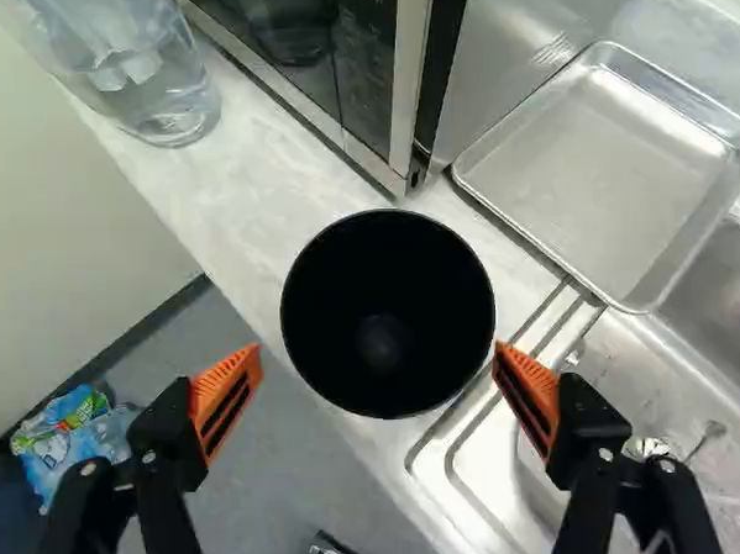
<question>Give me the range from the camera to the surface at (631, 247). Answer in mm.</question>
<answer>Looks like 291mm.</answer>
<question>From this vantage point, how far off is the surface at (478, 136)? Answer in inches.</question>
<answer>Close to 12in.</answer>
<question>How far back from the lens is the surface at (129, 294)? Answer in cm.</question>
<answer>Maybe 102cm.</answer>
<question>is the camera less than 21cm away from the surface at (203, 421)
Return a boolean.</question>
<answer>True</answer>
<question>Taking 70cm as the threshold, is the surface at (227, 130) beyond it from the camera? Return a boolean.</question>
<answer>False</answer>
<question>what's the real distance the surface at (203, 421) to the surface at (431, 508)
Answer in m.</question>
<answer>0.20m</answer>
